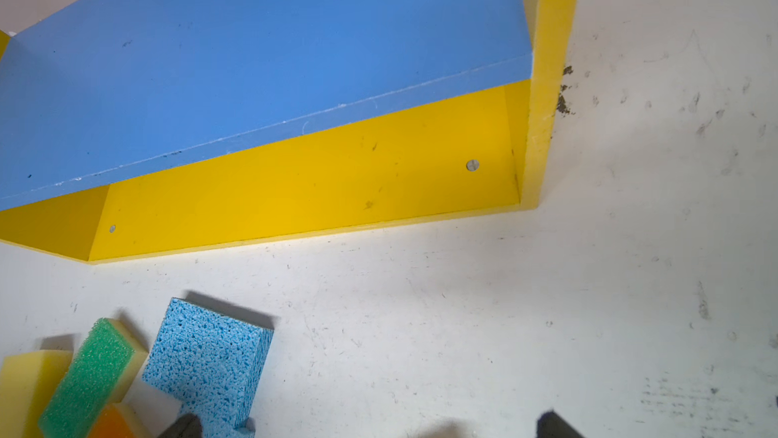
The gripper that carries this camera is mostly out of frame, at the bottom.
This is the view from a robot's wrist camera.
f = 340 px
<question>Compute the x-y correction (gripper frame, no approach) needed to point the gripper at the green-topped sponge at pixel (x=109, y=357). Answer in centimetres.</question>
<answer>Left 25.9 cm, down 16.7 cm</answer>
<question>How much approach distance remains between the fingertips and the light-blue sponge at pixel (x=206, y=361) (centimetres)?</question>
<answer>16.1 cm</answer>
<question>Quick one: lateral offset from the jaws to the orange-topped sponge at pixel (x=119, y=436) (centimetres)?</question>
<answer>Left 22.5 cm</answer>
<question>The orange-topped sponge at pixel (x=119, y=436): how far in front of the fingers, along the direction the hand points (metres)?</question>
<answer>0.138 m</answer>
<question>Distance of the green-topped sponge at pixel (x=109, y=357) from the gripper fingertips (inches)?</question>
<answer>14.3 in</answer>
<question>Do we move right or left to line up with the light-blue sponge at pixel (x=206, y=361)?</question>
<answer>Left</answer>
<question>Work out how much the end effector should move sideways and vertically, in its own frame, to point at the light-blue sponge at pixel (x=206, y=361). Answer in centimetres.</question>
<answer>Left 14.3 cm, down 14.0 cm</answer>
